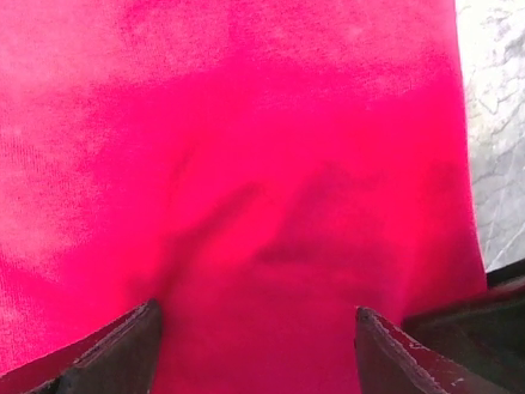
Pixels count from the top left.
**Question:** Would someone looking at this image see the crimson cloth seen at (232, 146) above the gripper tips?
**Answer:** Yes.

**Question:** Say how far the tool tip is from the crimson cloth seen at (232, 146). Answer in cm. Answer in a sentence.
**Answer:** The crimson cloth is 5 cm away.

